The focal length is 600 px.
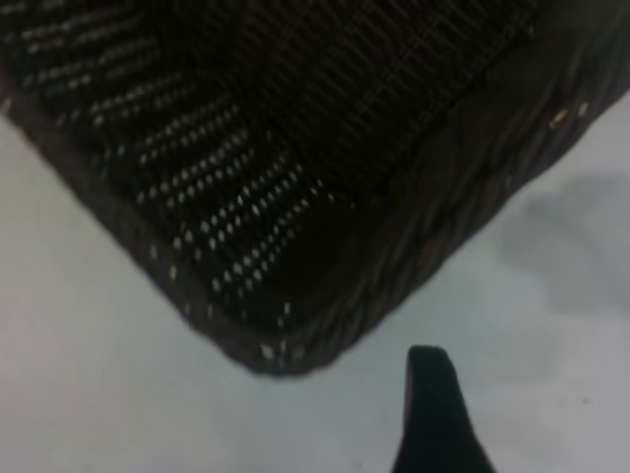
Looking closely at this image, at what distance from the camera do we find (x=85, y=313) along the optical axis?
0.37 metres

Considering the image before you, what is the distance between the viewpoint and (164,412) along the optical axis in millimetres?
358

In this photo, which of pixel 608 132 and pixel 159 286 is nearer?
pixel 159 286

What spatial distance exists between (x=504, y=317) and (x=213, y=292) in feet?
0.44

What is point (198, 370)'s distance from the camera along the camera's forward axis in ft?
1.12

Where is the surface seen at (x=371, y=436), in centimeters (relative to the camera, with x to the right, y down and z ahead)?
(3.1, 9.8, 30.3)

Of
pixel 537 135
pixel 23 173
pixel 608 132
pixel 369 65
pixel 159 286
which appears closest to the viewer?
pixel 537 135

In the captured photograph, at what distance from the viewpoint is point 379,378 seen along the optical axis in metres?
0.29

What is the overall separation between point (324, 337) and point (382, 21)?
0.14 metres

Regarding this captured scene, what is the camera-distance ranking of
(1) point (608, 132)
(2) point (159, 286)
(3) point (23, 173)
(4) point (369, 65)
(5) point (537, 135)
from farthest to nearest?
1. (3) point (23, 173)
2. (4) point (369, 65)
3. (1) point (608, 132)
4. (2) point (159, 286)
5. (5) point (537, 135)

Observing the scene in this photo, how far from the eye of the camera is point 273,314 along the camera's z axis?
208mm

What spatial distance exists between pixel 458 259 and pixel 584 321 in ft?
0.18

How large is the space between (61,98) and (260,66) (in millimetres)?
96

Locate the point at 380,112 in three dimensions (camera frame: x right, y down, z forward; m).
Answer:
(0.031, -0.057, 0.266)

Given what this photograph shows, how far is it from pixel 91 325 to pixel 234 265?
185mm

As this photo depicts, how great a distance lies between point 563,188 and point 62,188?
273 millimetres

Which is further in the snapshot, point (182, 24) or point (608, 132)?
point (182, 24)

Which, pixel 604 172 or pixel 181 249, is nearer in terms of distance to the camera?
pixel 181 249

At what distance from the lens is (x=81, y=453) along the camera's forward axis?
39.5 centimetres

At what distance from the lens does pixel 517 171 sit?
15.5cm

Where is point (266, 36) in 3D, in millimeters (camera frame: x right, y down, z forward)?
(-20, -95, 279)

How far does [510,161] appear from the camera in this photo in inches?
6.11

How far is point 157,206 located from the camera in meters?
0.22
